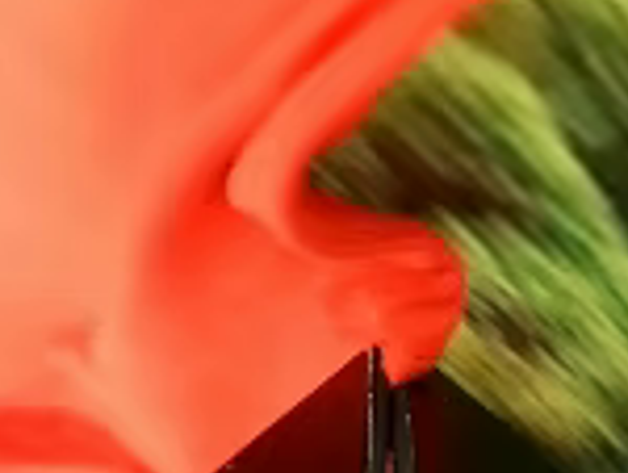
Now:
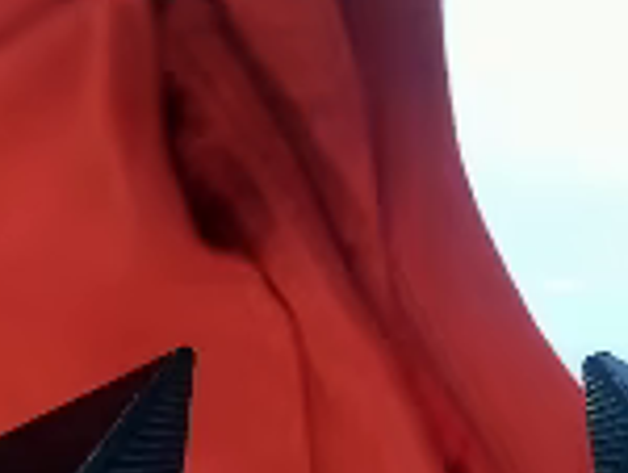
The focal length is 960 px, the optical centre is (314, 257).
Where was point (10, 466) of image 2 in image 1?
on the gripper
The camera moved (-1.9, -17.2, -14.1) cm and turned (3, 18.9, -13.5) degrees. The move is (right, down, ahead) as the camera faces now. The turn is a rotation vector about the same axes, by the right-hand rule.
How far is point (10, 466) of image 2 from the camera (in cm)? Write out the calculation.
Same point in image 1: it moves with the camera, so can't triangulate
Estimated depth: about 12.5 cm
